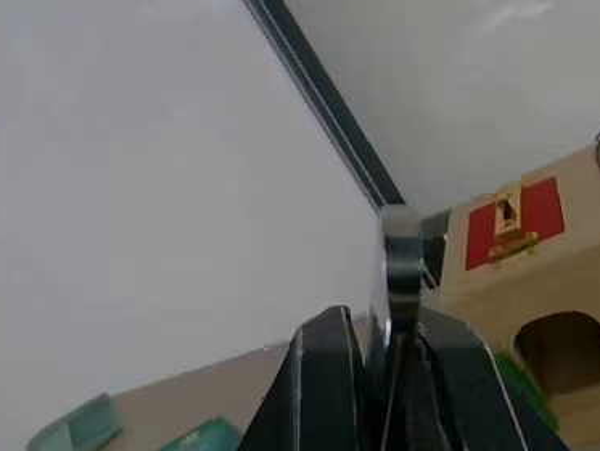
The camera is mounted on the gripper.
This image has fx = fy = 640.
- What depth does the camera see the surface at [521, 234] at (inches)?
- Around 14.2 in.
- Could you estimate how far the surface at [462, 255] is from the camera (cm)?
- Around 38.3 cm.
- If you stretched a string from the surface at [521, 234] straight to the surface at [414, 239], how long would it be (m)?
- Around 0.313 m.
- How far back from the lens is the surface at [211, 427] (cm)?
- Around 50.4 cm.
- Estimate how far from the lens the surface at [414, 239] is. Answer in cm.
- Around 7.1 cm.
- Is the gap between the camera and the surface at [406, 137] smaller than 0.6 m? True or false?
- False.
